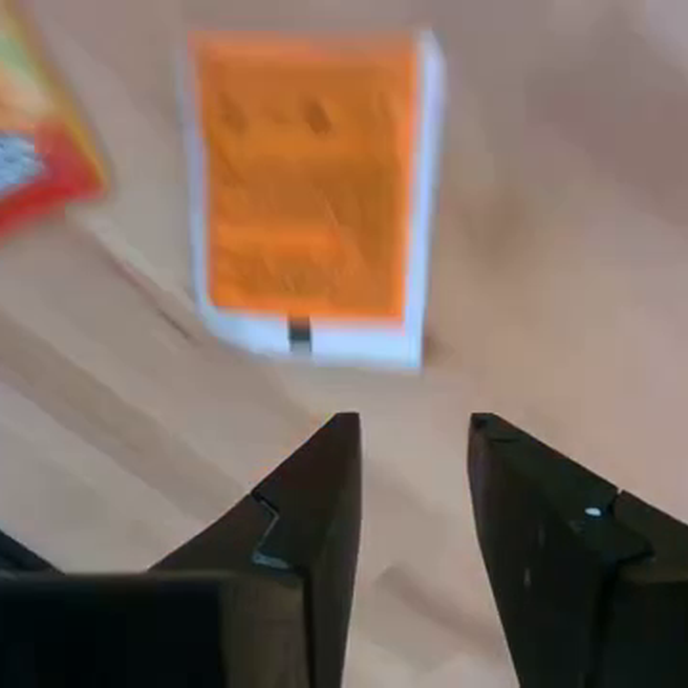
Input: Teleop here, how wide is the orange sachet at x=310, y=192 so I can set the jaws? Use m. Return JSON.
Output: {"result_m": 0.067}
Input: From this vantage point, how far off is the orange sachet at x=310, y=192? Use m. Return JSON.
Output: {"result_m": 0.159}
